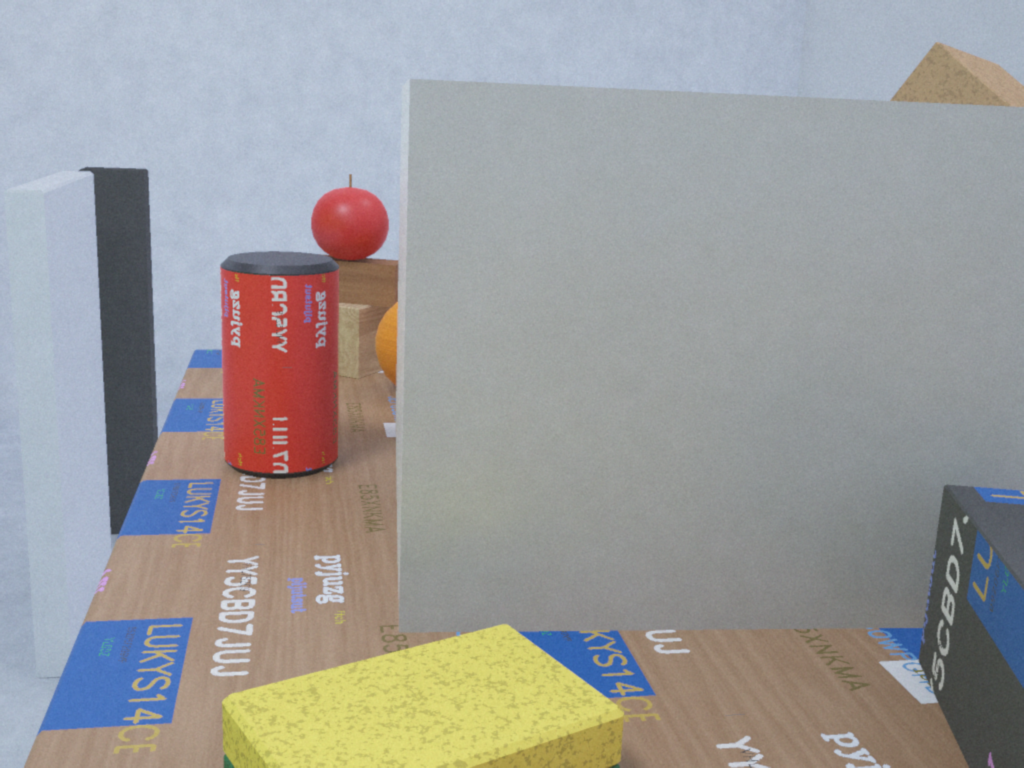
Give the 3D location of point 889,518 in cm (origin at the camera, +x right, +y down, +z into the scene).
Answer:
(15.9, 5.7, 46.9)

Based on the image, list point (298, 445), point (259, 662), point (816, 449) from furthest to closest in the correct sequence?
point (298, 445)
point (816, 449)
point (259, 662)

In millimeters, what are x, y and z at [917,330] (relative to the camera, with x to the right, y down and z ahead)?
(164, -22, 450)

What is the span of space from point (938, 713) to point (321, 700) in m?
0.228

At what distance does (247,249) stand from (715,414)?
292.3 centimetres

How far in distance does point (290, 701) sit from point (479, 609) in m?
0.122

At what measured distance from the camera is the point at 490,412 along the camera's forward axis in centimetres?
44.0

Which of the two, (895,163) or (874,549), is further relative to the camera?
(874,549)

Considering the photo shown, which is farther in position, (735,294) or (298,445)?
(298,445)

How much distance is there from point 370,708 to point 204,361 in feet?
1.963

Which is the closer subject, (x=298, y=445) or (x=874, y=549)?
(x=874, y=549)

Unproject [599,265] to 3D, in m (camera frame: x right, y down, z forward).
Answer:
(0.034, -0.046, 0.430)

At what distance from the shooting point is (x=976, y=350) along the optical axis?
0.455 metres

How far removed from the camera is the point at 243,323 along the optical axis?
2.006 feet

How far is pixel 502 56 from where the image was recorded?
353.0 centimetres

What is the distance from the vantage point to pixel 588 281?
0.431 metres

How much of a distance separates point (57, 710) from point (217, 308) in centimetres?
292.1

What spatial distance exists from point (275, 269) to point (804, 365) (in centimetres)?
29.5

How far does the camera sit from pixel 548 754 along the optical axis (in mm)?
342

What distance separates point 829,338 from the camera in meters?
0.447

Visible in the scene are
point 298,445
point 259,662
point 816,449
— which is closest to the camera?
point 259,662

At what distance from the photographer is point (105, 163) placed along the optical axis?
295.2cm

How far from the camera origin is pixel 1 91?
277.9 centimetres
